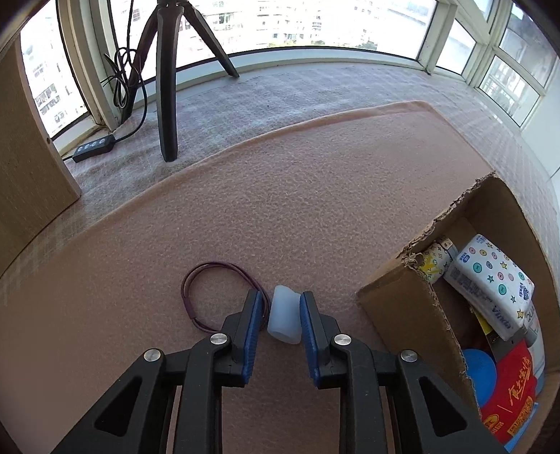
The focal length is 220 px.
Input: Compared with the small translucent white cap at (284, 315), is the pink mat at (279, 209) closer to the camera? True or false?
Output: false
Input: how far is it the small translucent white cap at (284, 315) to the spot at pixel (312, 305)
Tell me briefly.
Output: roughly 0.023 metres
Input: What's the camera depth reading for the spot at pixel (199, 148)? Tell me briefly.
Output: I'd say 0.209 metres.
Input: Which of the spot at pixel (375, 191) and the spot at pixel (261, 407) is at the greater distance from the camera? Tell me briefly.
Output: I'd go with the spot at pixel (375, 191).
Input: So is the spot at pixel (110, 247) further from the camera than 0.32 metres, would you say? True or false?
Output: false
